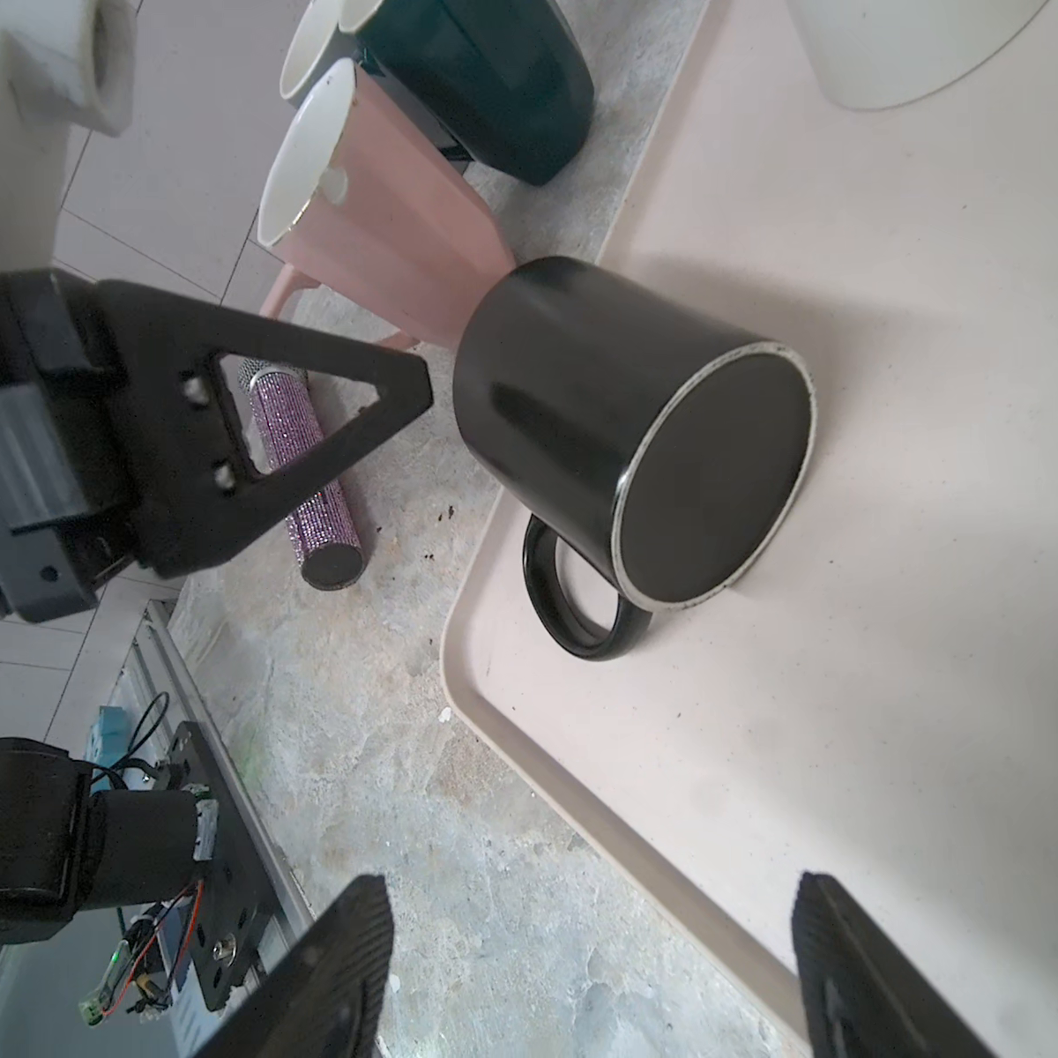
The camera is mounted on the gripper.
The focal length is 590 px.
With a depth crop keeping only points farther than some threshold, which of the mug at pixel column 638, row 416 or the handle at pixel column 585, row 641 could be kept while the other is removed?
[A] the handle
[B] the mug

A

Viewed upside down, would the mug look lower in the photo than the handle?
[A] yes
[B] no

A

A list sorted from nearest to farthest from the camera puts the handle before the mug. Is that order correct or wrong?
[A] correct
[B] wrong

B

